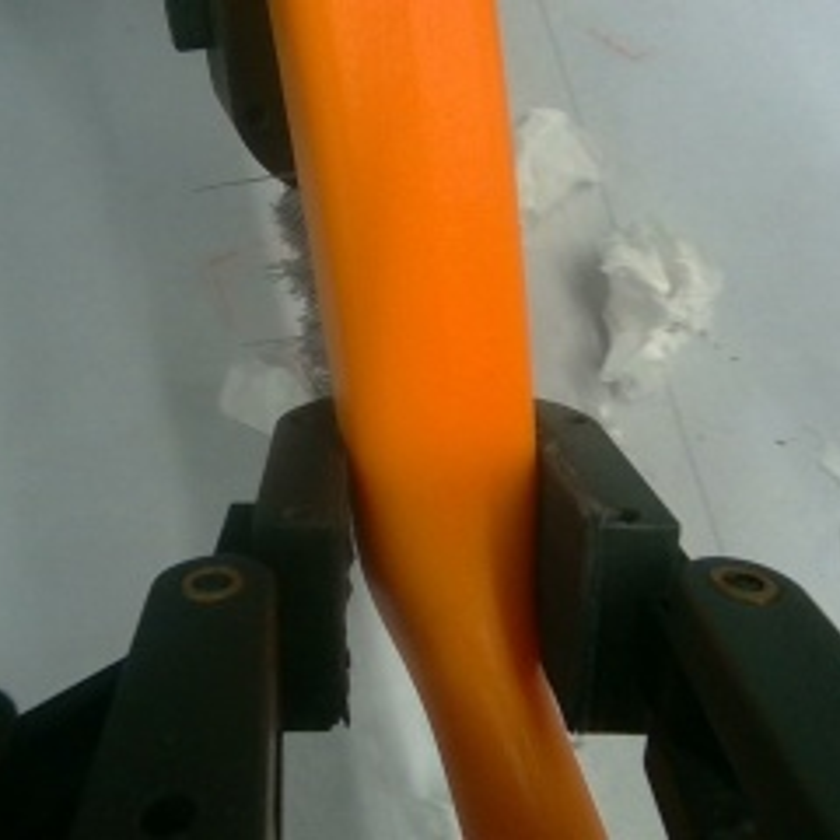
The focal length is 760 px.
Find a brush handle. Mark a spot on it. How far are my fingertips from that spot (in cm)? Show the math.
Where the fingertips would meet: at (422, 463), depth ≈ 11.2 cm
Brush handle: at (393, 61), depth ≈ 7.8 cm
Forward = object depth − fingertip depth = 7.8 − 11.2 = -3.4 cm
Right of the fingertips ≈ -0.6 cm
Down from the fingertips ≈ -4.3 cm
Straight-line distance = √(forward² + right² + down²) = √((-3.4)² + (-0.6)² + (-4.3)²) = 5.5 cm
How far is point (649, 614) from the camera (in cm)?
7.6
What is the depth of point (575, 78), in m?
0.237
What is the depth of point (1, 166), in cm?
22.4
